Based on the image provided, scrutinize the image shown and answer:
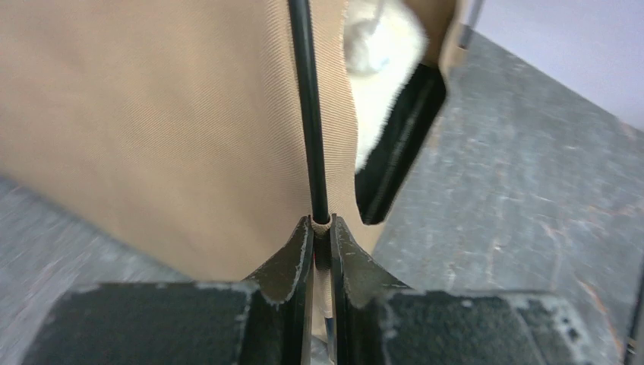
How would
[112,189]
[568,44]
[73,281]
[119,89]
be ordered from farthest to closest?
[568,44] > [73,281] > [112,189] > [119,89]

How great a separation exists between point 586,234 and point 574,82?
0.827 ft

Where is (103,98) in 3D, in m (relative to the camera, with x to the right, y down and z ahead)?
(-0.126, -0.048, 0.183)

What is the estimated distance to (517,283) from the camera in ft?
1.112

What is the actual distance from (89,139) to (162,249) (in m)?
0.111

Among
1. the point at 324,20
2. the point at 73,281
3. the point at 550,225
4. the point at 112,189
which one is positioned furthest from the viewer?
the point at 550,225

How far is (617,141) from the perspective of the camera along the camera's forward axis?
0.452 m

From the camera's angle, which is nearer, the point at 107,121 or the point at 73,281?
the point at 107,121

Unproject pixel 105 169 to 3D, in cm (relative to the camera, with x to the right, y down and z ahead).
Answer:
(-15.5, -0.9, 22.6)

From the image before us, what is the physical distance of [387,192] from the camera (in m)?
0.355

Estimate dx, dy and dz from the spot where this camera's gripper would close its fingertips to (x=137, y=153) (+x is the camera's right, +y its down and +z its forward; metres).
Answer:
(-0.116, -0.037, 0.054)

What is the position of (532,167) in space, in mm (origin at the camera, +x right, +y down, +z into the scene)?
(257, -20, 408)

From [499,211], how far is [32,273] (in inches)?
18.08

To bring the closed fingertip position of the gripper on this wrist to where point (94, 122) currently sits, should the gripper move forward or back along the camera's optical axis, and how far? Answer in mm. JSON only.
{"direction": "forward", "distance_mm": 48}

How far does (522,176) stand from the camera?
0.399 m

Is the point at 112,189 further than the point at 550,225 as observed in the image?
No

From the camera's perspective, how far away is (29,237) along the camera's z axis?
28.6 centimetres

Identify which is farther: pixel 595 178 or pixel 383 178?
pixel 595 178

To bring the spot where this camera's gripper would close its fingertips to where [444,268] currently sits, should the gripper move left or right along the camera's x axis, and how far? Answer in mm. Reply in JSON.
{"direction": "right", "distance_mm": 122}

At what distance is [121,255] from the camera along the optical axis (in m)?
0.291

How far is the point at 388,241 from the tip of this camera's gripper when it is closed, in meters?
0.202

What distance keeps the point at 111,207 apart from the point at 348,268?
0.817 ft

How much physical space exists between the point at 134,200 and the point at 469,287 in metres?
0.314

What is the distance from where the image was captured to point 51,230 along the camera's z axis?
11.46 inches

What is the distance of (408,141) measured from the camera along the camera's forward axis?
15.00 inches

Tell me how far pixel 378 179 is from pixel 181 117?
224mm

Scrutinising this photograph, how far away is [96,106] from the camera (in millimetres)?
188
